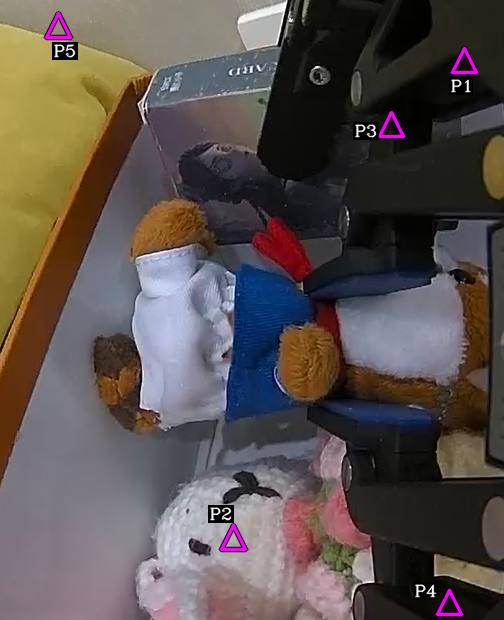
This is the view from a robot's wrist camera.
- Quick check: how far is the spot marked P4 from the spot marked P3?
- Approx. 0.074 m
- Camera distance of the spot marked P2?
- Approx. 0.161 m
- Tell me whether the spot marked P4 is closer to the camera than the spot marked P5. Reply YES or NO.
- YES
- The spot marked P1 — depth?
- Approx. 0.070 m
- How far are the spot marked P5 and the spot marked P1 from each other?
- Approx. 0.451 m
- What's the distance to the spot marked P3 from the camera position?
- Approx. 0.095 m
